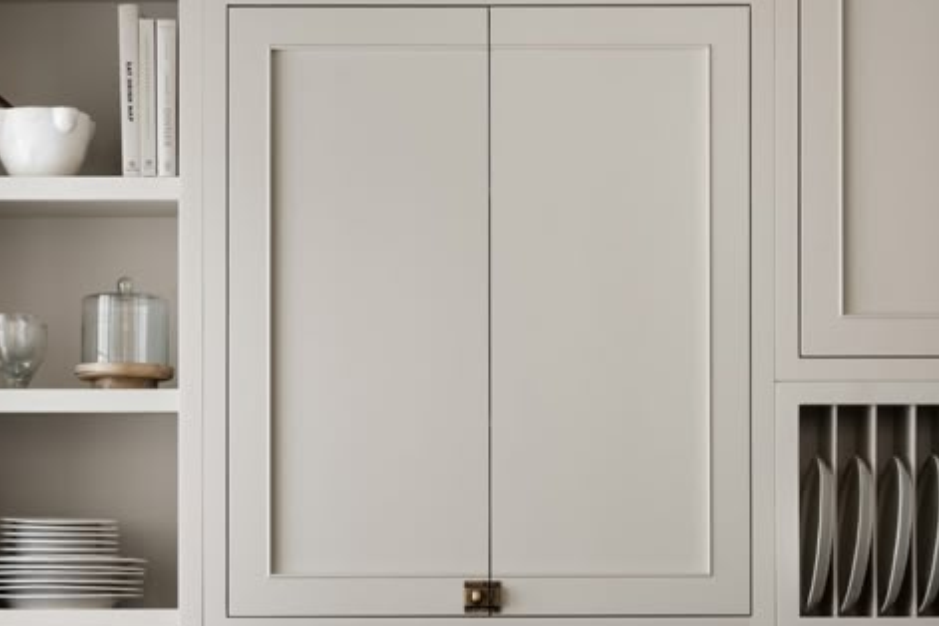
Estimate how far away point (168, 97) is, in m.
3.098
